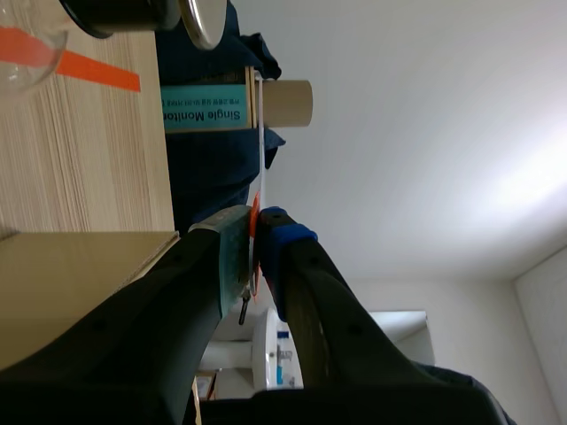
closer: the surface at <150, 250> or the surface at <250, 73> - the surface at <150, 250>
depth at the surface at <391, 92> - 107.1 cm
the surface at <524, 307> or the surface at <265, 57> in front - the surface at <265, 57>
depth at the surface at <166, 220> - 45.9 cm
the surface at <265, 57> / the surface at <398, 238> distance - 157.9 cm
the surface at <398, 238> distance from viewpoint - 194.6 cm
